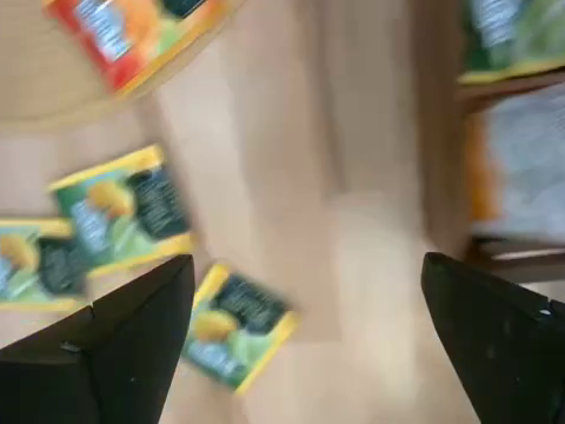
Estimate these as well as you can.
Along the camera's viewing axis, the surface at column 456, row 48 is 20.0 centimeters out.
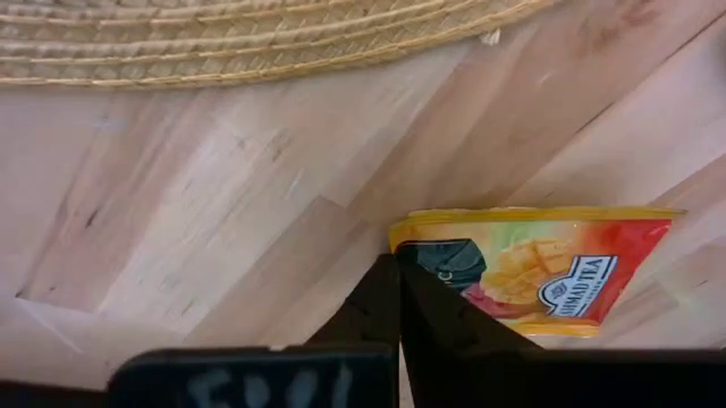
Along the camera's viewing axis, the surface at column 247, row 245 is 8.3 centimeters out.
